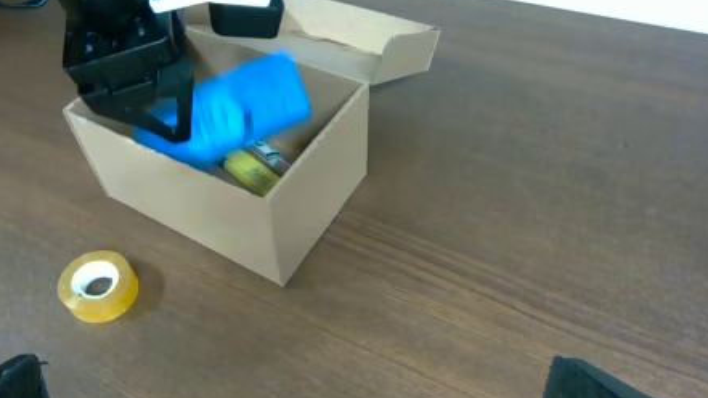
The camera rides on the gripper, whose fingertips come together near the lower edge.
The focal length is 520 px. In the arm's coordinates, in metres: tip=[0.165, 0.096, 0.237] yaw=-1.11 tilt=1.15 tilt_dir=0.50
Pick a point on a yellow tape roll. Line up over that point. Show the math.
Yellow tape roll: at (97, 304)
Spot straight below the gripper: below the picture
Offset right in the picture ≈ -0.169 m
Offset up in the picture ≈ 0.151 m
Picture right, in the arm's axes = (cos(yaw), sin(yaw)) = (cos(-1.11), sin(-1.11)) = (0.445, -0.896)
Picture up, in the arm's axes = (-sin(yaw), cos(yaw)) = (0.896, 0.445)
Move = offset right × picture right + offset up × picture up = -0.169 × (0.445, -0.896) + 0.151 × (0.896, 0.445) = (0.060, 0.219) m
New position = tip + move = (0.165, 0.096) + (0.060, 0.219) = (0.225, 0.315) m
Distance to move = √(0.060² + 0.219²) = 0.227 m
Lined up to begin with (within 0.02 m)? 0.227 ≥ 0.02, so no
